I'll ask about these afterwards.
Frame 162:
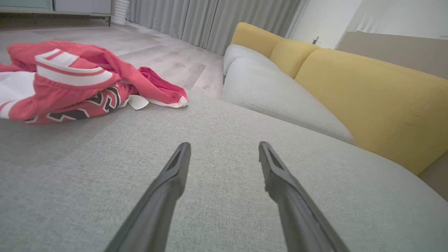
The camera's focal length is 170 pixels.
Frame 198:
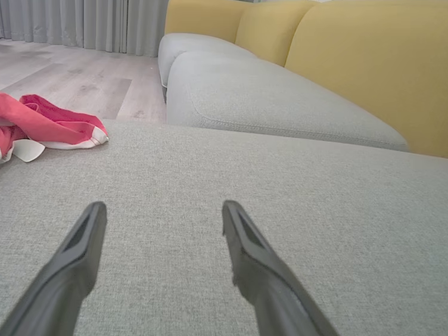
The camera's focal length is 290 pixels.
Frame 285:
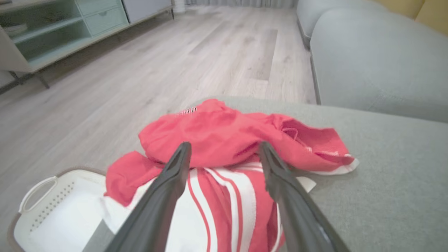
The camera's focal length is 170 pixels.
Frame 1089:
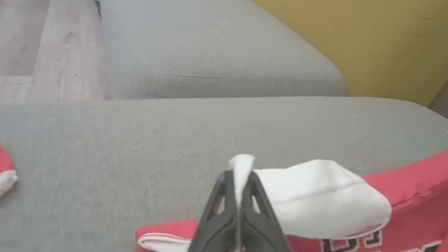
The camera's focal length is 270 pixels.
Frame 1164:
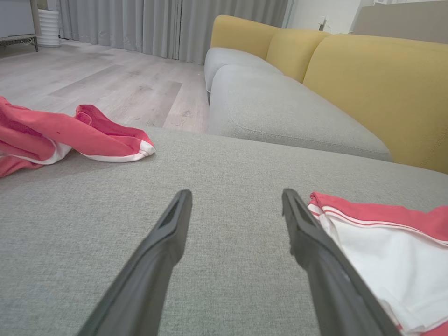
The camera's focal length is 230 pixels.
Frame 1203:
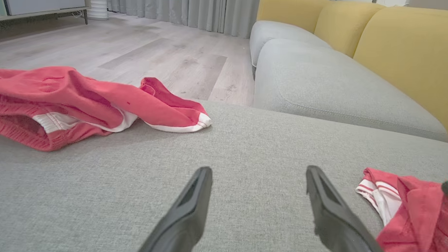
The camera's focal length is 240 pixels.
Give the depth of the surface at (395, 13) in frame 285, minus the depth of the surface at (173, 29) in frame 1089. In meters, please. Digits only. 0.327
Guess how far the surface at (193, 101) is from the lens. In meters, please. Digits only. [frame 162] 0.374
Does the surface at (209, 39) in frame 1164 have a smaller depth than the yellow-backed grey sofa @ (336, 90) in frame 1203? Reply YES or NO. NO
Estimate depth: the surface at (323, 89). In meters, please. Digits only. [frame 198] 1.079
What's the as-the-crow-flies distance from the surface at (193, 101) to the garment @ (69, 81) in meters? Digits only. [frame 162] 0.224
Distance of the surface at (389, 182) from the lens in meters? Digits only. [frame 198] 0.382
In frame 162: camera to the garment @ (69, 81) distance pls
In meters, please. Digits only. 0.171
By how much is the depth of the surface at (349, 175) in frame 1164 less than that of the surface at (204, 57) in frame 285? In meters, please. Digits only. 1.070
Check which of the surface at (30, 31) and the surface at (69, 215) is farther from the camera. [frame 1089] surface at (30, 31)
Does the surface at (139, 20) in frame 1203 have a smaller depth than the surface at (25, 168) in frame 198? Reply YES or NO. NO
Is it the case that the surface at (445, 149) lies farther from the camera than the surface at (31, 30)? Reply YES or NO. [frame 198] NO
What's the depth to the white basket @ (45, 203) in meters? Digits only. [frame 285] 0.482
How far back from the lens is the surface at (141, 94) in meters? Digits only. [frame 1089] 0.537
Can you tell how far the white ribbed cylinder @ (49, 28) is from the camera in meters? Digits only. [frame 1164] 2.515
